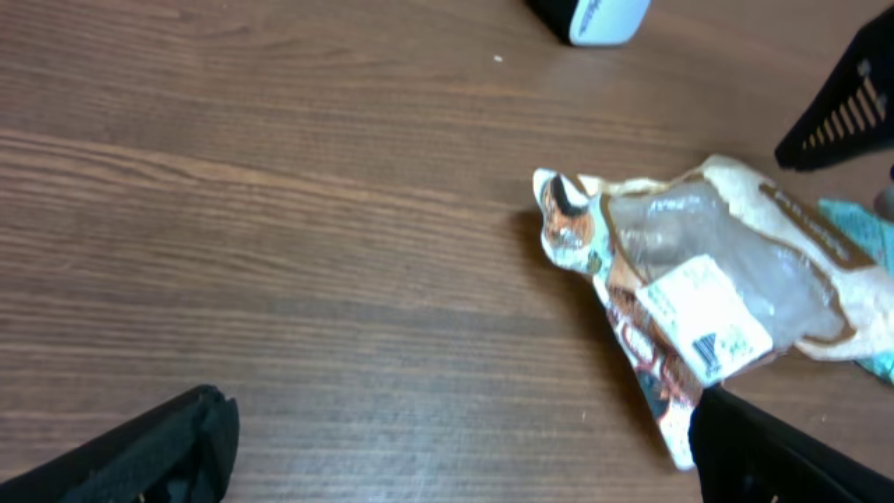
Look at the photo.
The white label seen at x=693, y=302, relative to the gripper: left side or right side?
right
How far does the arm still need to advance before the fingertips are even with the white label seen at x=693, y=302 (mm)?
102 mm
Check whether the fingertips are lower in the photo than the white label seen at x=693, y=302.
yes
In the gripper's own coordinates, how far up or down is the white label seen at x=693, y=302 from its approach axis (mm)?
down: 37 mm
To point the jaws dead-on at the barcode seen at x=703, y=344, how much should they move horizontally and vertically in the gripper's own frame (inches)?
right: 4.3 in and down: 1.8 in
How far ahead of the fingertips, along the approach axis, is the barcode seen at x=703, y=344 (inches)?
3.3 in
